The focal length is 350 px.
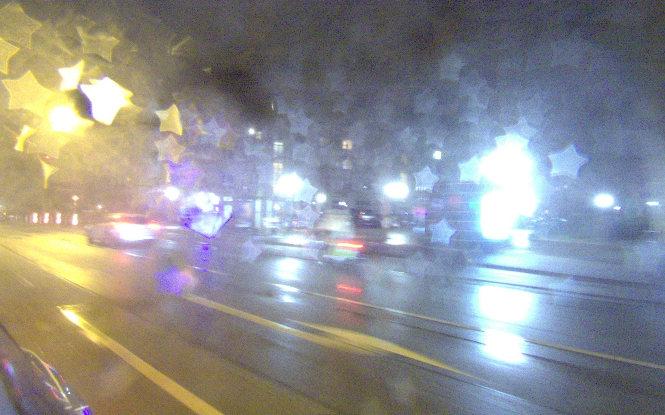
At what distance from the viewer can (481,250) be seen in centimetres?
1333

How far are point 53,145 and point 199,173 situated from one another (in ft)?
98.2

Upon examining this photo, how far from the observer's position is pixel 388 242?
62.0 feet

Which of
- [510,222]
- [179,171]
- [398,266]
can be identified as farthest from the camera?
[179,171]

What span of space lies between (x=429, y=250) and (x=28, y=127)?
66.4 meters

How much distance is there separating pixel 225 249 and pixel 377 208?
39.4m

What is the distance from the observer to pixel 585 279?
8.82 metres

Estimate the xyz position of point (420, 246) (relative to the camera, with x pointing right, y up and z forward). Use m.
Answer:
(4.29, -1.78, 15.93)

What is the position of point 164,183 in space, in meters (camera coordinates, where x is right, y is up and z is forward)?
(-23.62, 3.30, 50.19)

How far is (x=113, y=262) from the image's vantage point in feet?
38.7

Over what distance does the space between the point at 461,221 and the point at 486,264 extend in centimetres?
271

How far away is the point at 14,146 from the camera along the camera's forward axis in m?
52.3

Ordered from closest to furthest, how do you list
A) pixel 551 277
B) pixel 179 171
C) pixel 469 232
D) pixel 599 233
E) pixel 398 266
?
pixel 551 277 < pixel 398 266 < pixel 469 232 < pixel 599 233 < pixel 179 171

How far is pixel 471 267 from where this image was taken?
10.9m

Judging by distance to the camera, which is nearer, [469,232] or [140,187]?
[469,232]

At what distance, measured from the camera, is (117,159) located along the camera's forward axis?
5575 centimetres

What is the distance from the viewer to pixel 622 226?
22426 millimetres

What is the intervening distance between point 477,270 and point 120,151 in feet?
193

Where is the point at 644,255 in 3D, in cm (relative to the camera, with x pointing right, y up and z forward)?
(1059, -161, 1156)

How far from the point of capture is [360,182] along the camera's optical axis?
53702mm

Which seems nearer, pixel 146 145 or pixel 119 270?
pixel 119 270

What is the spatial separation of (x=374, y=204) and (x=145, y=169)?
34264 millimetres

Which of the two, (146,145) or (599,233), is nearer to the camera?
(599,233)
